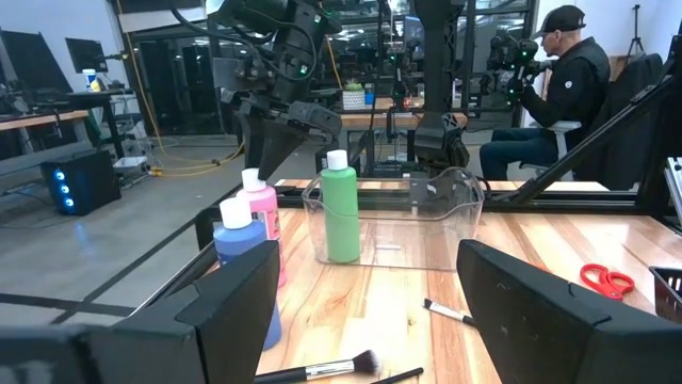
Measured left/right from the fingertips, the green bottle @ <339, 179> sits 0.017 m left.
To reach the blue bottle @ <240, 234>, the hand has to go left.
With respect to the fingers, the pink bottle @ <261, 195> is located on the left.
Measured from the camera, the blue bottle @ <240, 234> is 0.322 m away.
